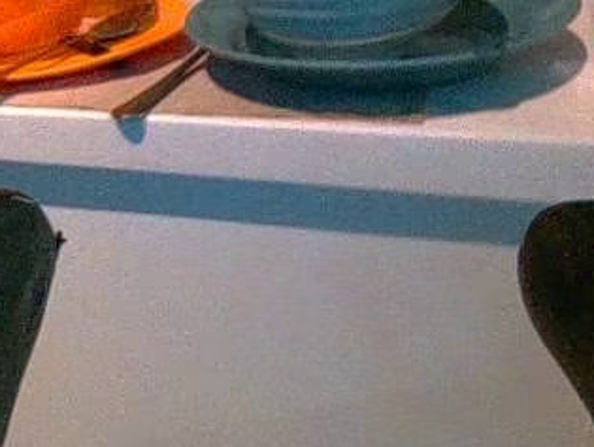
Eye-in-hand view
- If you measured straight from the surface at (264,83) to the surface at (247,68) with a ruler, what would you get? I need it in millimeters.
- Approximately 25 mm.
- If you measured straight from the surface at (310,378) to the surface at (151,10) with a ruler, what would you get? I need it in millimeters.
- Approximately 293 mm.
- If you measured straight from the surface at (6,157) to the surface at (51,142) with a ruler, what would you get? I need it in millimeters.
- Approximately 37 mm.
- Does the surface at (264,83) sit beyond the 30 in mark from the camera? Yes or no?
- no
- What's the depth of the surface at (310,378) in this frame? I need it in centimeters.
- That's 49.9 cm.
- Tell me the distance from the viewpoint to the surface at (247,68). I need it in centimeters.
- Somewhere near 46.0 cm.
